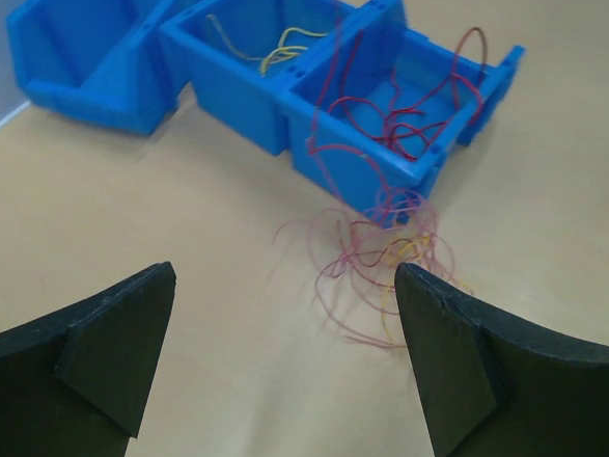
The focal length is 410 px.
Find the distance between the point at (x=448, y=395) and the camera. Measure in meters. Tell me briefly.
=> 0.101 m.
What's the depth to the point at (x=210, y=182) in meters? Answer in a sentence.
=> It's roughly 0.443 m from the lens.
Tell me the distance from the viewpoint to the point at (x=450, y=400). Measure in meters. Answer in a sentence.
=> It's 0.100 m away.
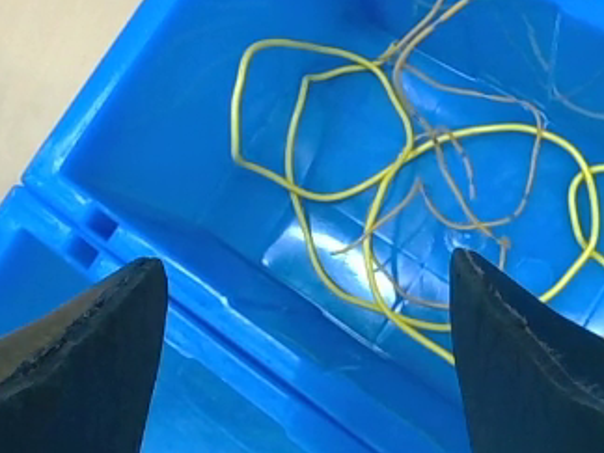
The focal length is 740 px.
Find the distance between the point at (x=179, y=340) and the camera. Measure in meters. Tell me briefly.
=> 0.231 m.
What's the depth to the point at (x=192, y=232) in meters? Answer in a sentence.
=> It's roughly 0.307 m from the lens.
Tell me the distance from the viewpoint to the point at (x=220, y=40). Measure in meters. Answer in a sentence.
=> It's 0.280 m away.
